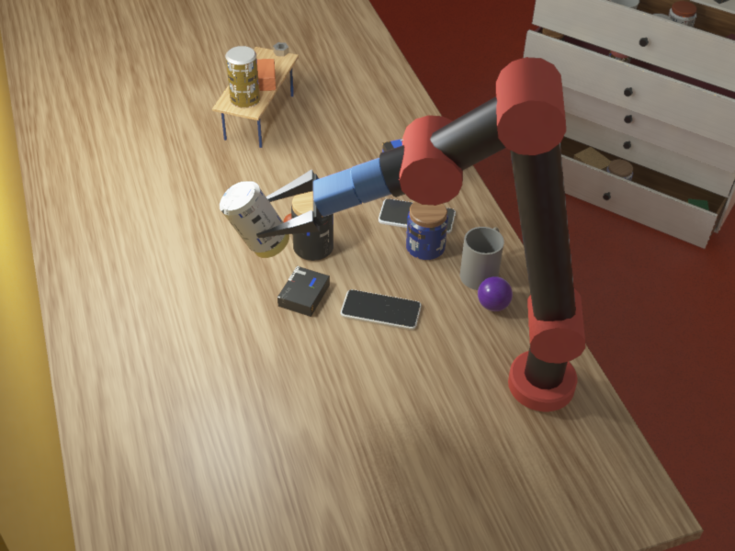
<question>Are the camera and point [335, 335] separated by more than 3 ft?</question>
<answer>Yes.</answer>
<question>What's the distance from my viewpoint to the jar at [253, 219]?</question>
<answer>4.8 ft.</answer>
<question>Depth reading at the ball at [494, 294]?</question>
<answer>6.0 ft.</answer>
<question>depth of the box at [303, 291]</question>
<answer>6.2 ft.</answer>
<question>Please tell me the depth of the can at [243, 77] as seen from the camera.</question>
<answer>6.9 ft.</answer>
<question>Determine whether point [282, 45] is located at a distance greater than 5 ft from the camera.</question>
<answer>Yes.</answer>
